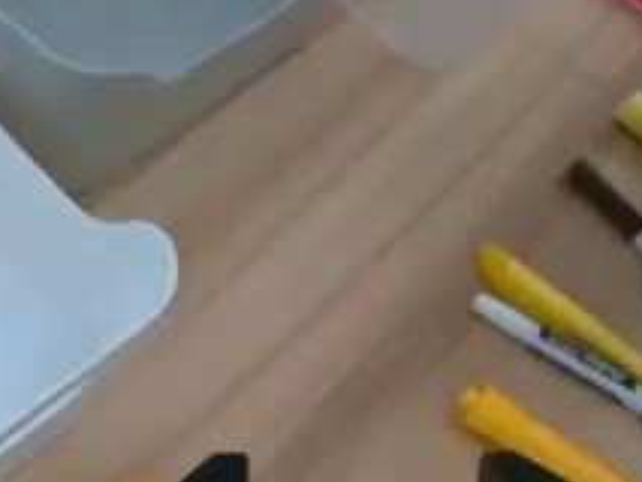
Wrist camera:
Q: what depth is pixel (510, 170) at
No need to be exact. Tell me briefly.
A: Approximately 477 mm.
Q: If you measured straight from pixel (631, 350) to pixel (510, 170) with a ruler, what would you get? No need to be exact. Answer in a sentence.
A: That's roughly 104 mm.
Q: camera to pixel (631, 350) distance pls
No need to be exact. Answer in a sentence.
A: Its depth is about 431 mm.
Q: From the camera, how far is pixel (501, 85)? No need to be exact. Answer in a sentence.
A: I'd say 508 mm.
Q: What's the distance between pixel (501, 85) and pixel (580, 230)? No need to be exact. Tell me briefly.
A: Estimated: 88 mm.
